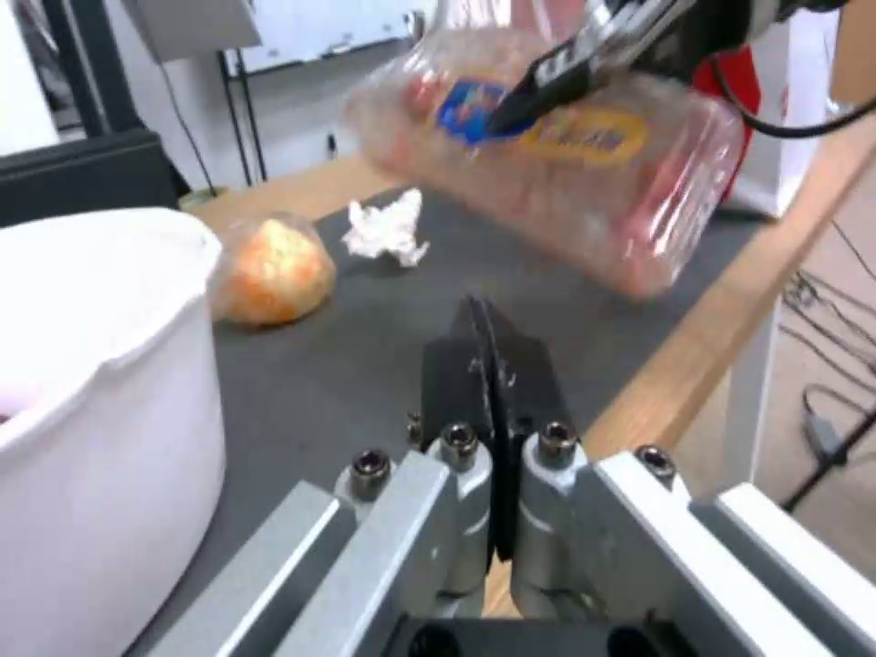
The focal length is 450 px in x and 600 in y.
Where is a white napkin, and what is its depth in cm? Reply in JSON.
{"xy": [379, 231], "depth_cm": 39.2}
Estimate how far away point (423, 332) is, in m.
0.315
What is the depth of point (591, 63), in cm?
21.4
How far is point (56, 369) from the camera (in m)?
0.252
